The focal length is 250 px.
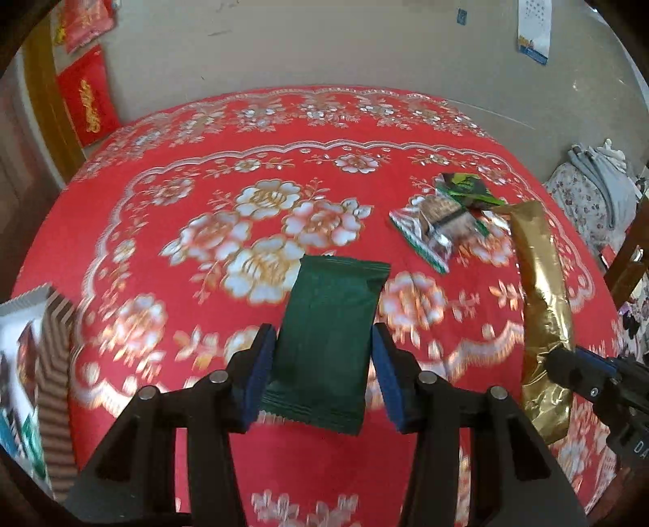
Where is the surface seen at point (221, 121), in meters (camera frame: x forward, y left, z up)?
(0.327, 0.160, 0.234)

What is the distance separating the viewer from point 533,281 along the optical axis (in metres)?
0.110

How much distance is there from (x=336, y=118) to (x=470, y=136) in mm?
247

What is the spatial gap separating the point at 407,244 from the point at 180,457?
218 mm

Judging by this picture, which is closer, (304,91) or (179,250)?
(179,250)

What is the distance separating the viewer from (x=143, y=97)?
1.193ft

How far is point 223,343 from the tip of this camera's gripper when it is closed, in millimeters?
62

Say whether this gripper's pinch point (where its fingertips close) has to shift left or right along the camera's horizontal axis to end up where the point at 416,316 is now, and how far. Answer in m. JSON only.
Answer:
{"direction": "right", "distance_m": 0.064}

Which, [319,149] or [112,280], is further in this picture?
[319,149]

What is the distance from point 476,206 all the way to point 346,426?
23.1 centimetres

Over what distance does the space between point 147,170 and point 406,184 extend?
0.321 meters

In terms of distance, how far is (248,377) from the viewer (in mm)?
78

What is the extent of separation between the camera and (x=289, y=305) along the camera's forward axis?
0.127 m

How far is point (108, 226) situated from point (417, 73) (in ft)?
2.259

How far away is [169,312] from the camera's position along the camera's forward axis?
0.148 m

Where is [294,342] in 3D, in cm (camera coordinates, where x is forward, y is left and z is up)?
(11.6, 1.3, -3.6)

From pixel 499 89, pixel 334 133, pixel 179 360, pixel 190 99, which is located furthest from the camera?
pixel 499 89

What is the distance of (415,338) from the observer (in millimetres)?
147

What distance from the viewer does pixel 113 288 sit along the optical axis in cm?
15.4

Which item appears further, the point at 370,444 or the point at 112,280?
the point at 112,280

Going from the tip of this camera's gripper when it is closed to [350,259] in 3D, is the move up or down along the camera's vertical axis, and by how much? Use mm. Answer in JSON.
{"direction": "up", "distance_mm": 40}

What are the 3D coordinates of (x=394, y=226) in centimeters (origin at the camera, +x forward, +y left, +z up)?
(20.2, -6.1, 3.5)

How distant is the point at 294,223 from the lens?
0.199 meters

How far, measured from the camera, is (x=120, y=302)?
148 millimetres

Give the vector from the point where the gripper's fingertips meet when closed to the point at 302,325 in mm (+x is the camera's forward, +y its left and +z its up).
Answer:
(-10, 9, 6)

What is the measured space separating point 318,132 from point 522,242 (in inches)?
10.84

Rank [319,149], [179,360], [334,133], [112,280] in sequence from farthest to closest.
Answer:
[334,133] > [319,149] > [112,280] > [179,360]
